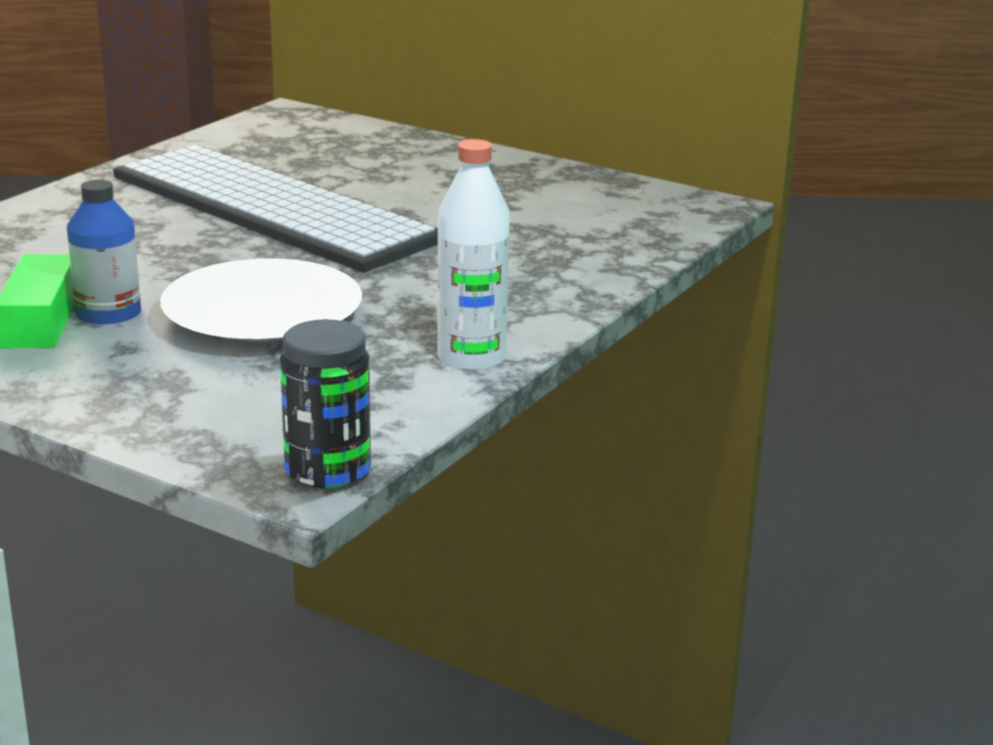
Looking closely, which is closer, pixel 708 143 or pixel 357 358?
pixel 357 358

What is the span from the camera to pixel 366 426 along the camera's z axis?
130.0cm

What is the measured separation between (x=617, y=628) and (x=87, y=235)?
107.9 cm

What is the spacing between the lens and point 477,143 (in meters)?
1.448

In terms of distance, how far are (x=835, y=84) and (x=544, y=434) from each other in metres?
2.442

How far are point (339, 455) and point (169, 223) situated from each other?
2.101 ft

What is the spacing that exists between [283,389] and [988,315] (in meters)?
2.841

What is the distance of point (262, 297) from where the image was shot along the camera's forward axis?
1.637 m

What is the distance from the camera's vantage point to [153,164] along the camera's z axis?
6.434 ft

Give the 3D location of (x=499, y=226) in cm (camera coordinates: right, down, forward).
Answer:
(0.3, -13.2, 145.5)

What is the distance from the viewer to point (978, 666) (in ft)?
8.359

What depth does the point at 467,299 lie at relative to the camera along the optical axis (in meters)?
1.477

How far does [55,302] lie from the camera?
1.529 metres

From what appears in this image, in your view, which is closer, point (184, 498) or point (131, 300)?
point (184, 498)

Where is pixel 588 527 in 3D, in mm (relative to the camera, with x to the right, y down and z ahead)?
(130, 219, 2270)

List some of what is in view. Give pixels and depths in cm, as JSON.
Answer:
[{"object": "keyboard", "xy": [281, 207], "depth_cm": 184.0}]

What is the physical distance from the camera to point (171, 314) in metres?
1.553

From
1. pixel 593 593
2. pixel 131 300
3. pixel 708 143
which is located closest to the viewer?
pixel 131 300
